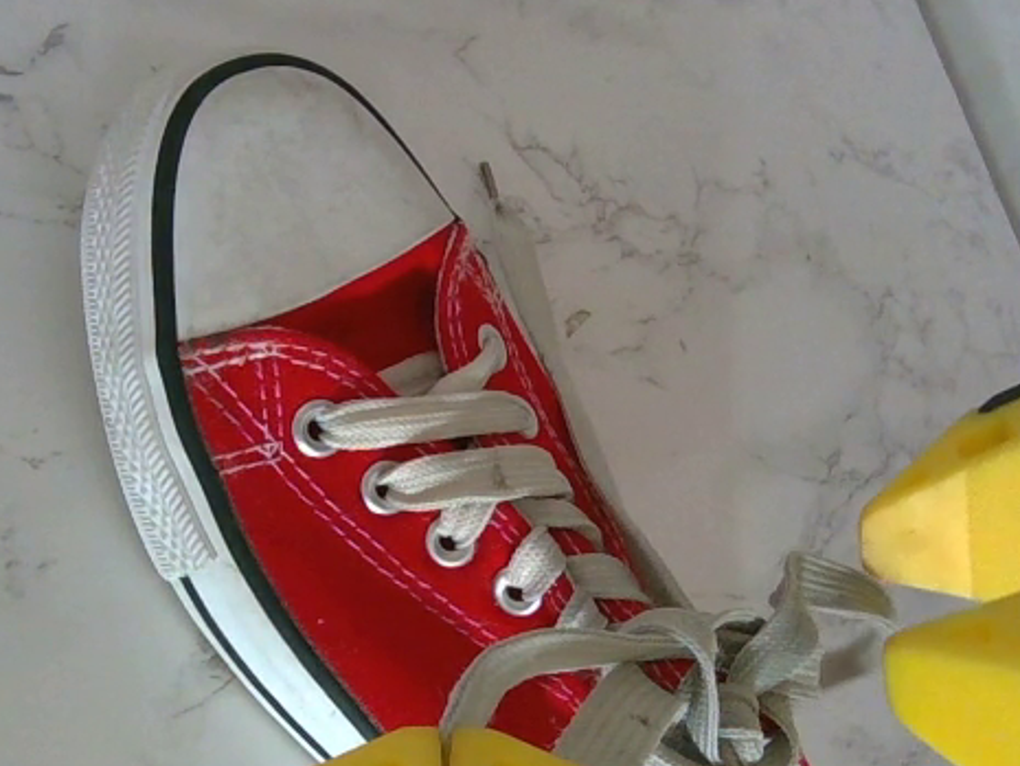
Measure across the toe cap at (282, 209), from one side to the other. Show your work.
Real size ~ 3.9 cm
Edges: (221, 86), (324, 292)
Size in pixels = sqrt((324 - 221)**2 + (292 - 86)**2) = 230 px
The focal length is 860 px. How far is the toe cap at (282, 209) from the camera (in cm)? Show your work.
Distance = focal length * real size / size in pixels = 860 * 3.9 / 230 = 14.6 cm
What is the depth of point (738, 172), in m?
0.33
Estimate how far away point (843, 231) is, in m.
0.38
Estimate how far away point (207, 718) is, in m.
0.16
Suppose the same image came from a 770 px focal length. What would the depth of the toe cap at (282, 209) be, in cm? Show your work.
Distance = focal length * real size / size in pixels = 770 * 3.9 / 230 = 13.1 cm
